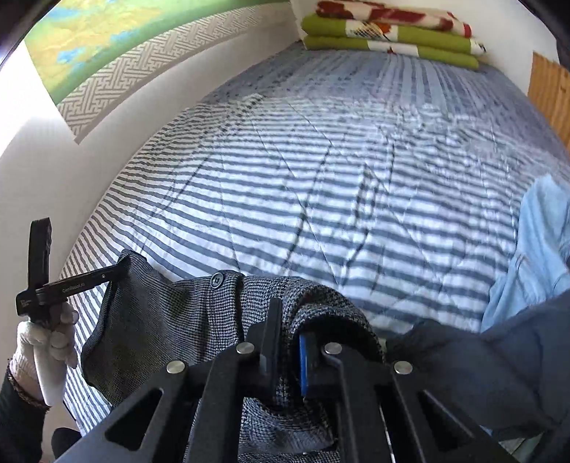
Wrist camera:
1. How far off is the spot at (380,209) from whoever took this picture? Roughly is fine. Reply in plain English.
The spot at (380,209) is at a depth of 25 centimetres.
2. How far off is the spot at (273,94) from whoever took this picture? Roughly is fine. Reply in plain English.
The spot at (273,94) is at a depth of 59 centimetres.
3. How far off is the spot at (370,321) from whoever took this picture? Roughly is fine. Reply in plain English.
The spot at (370,321) is at a depth of 19 centimetres.
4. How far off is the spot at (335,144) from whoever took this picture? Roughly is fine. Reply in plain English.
The spot at (335,144) is at a depth of 35 centimetres.
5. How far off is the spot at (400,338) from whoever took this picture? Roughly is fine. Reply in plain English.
The spot at (400,338) is at a depth of 16 centimetres.
